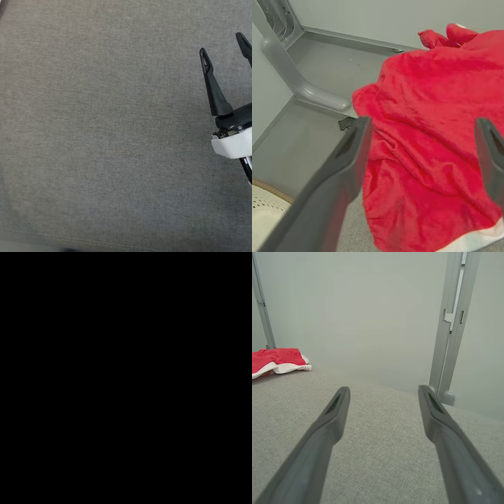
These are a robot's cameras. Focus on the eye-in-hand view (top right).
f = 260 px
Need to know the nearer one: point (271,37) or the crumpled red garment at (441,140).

crumpled red garment at (441,140)

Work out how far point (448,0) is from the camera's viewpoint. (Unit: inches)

21.3

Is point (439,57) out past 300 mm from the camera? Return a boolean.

false

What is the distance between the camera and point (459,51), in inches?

9.5

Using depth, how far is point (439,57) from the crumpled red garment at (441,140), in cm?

9.1

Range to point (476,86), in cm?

21.8

